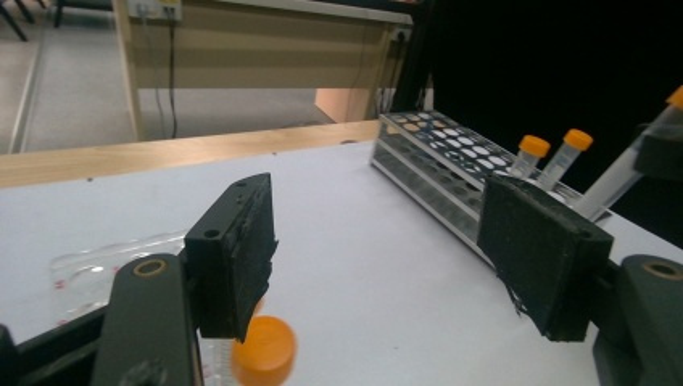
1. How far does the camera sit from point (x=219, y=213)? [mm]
Maybe 79mm.
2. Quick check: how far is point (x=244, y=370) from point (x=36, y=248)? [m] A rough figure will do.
Somewhere around 0.26m.
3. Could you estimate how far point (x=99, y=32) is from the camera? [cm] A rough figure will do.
About 296cm.
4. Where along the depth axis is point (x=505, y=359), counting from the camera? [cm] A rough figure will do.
26cm or so.
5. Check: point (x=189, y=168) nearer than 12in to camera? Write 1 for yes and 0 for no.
0
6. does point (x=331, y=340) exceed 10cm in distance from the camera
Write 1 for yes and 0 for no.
1
